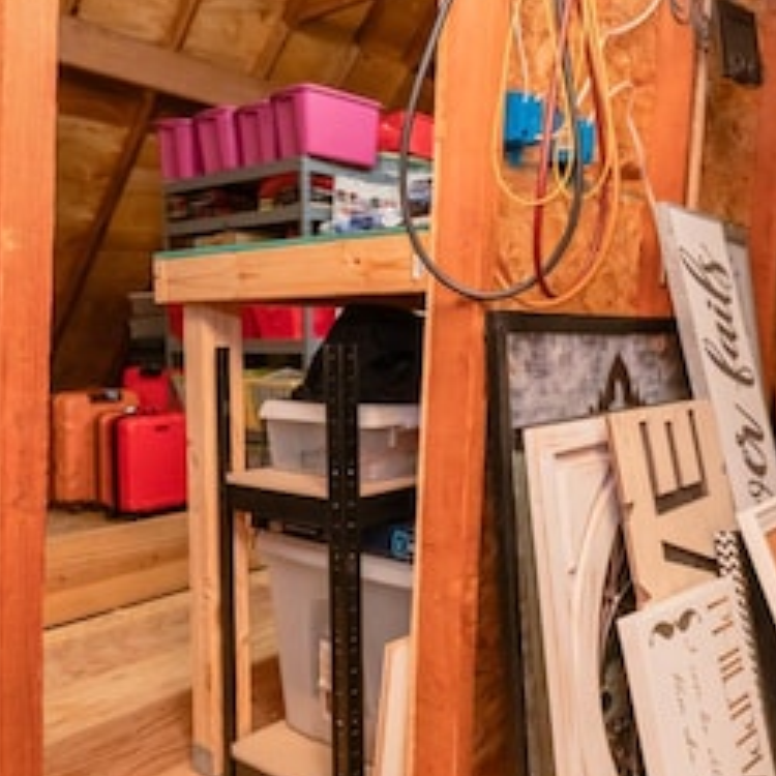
> What is the depth value of the wooden workbench?
1: 1.06 m
2: 0.62 m
3: 1.82 m
4: 3.11 m
3
